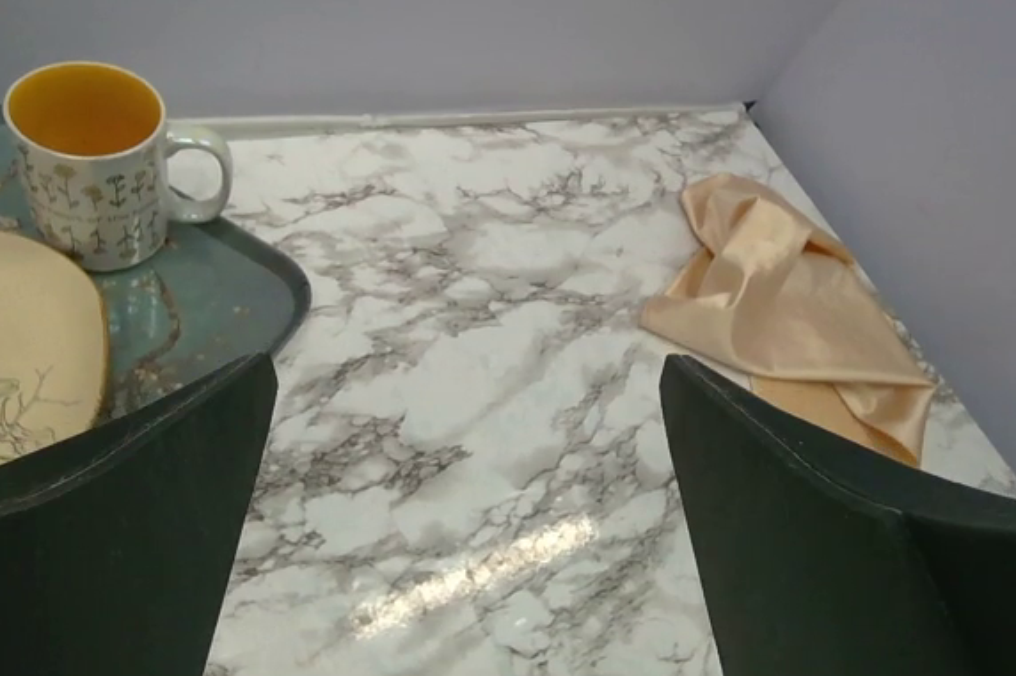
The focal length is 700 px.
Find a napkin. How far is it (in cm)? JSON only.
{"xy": [771, 302], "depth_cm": 67.9}
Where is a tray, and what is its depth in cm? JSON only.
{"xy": [215, 298], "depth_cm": 51.2}
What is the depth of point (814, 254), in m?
0.727
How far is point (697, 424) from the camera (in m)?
0.127
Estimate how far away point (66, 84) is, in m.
0.442
